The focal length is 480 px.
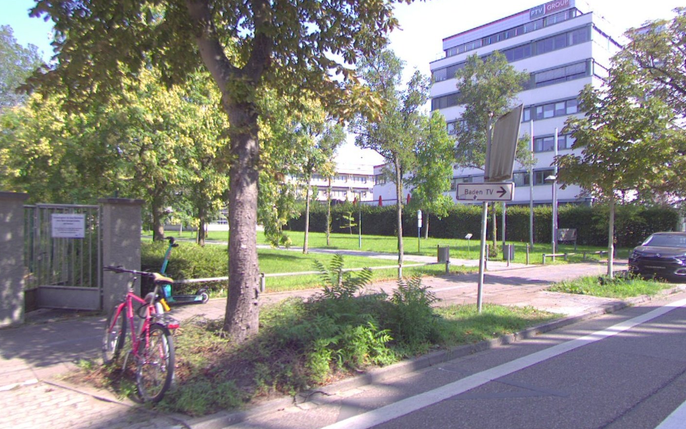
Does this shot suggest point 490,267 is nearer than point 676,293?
No

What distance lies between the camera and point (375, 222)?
5502 centimetres

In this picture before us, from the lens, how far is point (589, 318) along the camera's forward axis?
28.4 feet

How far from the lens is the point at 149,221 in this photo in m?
11.6

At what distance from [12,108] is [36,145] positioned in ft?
4.18

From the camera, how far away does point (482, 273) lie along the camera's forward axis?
1494 centimetres

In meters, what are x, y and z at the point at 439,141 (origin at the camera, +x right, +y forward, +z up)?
(8.08, 41.25, 5.91)

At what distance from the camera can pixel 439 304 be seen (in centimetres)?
911

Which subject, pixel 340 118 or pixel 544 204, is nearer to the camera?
pixel 340 118

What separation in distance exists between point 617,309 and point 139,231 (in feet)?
30.0

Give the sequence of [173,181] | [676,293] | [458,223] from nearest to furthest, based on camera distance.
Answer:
1. [173,181]
2. [676,293]
3. [458,223]

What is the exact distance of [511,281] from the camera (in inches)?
520

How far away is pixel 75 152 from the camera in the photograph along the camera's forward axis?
940cm

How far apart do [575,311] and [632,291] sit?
3.37 meters

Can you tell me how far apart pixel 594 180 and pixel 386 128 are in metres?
6.68

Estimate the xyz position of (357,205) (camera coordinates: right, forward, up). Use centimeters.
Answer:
(172, 5705, 106)

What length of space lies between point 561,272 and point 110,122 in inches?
542

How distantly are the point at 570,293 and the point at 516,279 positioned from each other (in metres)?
2.31

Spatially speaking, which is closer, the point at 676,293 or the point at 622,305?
the point at 622,305

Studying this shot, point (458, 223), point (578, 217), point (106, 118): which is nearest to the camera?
point (106, 118)

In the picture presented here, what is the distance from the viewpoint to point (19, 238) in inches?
273

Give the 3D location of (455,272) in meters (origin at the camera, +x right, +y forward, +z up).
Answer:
(3.45, 14.94, -1.72)

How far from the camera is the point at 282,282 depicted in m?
11.1
